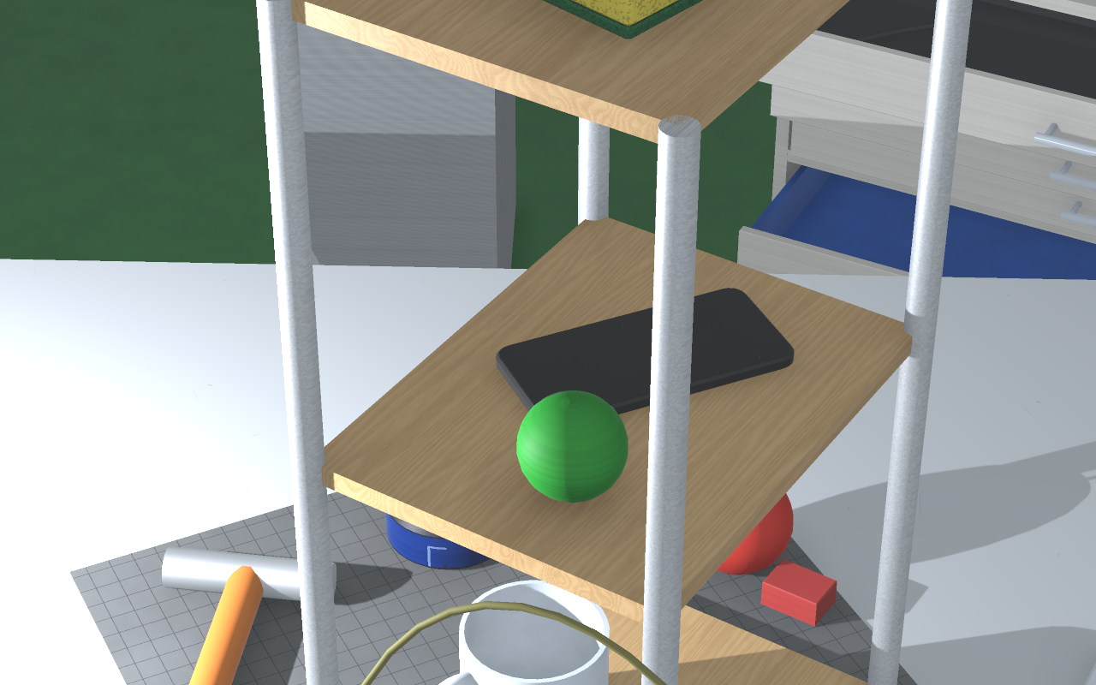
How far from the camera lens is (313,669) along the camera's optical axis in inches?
56.48

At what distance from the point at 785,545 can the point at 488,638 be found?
0.760 ft

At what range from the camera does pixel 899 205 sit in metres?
3.203

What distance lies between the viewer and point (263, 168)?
3.482 m

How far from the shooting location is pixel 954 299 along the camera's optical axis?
1.975 meters

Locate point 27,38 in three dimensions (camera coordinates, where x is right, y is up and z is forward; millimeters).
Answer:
(-749, 437, 3758)

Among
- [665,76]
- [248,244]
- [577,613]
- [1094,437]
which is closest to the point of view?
[665,76]

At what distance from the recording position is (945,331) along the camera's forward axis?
6.369ft

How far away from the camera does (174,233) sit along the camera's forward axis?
3357 millimetres

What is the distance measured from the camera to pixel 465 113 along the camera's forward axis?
2.782 meters

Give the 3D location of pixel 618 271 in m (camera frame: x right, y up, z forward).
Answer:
(0.041, 0.041, 1.498)

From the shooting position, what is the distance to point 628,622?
1665 millimetres

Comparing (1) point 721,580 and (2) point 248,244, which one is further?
(2) point 248,244

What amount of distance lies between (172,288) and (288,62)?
31.51 inches

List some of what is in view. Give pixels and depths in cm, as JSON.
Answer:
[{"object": "phone", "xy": [626, 354], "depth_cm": 142.0}, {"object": "ball", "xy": [572, 446], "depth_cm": 129.5}]

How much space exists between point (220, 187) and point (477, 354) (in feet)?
6.754

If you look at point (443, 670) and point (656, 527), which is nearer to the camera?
point (656, 527)

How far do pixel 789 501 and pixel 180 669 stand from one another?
0.407 meters
